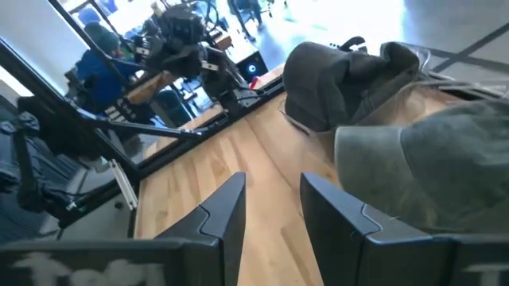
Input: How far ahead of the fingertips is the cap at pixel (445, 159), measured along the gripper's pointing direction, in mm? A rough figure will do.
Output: 137 millimetres
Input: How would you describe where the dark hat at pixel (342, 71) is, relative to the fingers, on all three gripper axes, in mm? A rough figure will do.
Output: right by 148 millimetres / up by 14 millimetres / forward by 380 millimetres
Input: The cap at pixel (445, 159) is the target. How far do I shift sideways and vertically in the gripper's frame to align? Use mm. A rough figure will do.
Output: right by 180 millimetres / down by 48 millimetres
